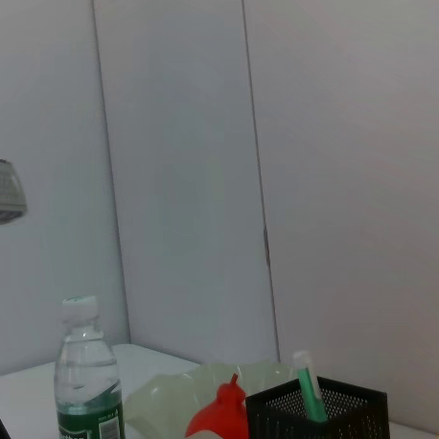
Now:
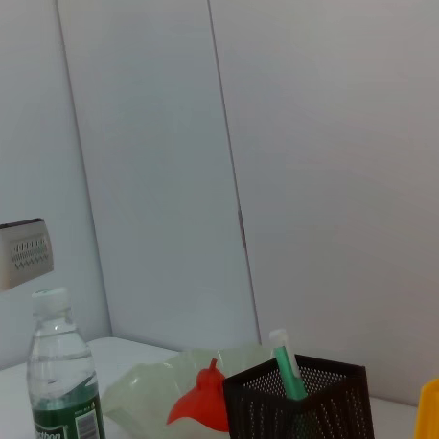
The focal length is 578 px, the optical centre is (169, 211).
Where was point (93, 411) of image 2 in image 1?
[116, 418]
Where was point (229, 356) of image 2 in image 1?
[248, 371]
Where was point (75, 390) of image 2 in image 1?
[100, 397]
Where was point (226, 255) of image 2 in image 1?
[250, 271]
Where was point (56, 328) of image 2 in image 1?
[84, 335]
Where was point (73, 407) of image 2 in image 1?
[97, 413]
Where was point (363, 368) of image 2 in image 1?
[385, 394]
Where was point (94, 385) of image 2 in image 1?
[118, 393]
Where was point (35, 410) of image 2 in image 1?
[61, 414]
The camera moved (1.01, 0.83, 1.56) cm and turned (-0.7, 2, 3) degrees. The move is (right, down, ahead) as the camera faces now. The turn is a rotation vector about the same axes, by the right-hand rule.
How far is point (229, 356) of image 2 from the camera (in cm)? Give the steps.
In image 1: (248, 371)
Lens distortion: small
With the camera's turn undone = (248, 371) rotated by (0.7, -2, -3) degrees = (235, 359)
Shift in x = 235 - 229 = 6 px, too small to triangulate
Estimated depth ≈ 66.6 cm
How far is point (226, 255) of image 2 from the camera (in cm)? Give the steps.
In image 1: (250, 271)
Lens distortion: small
With the camera's turn undone = (250, 271) rotated by (0.7, -2, -3) degrees = (232, 260)
Shift in x = 232 - 226 = 6 px, too small to triangulate
Estimated depth ≈ 76.7 cm
